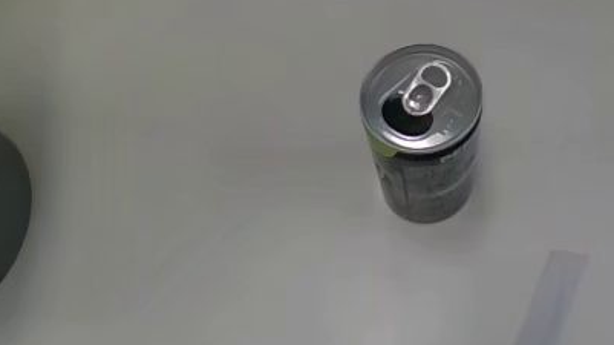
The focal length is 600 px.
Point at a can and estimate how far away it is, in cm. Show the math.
Pixel: (421, 120)
Endpoints: (368, 133), (476, 133)
Size in the image = 476 - 368 = 108 px
True size ≈ 4.6 cm
Depth = focal length * true size / size in the image = 600 * 4.6 / 108 = 25.6 cm
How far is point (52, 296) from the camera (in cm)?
38.2
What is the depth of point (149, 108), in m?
0.409
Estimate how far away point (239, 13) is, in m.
0.417
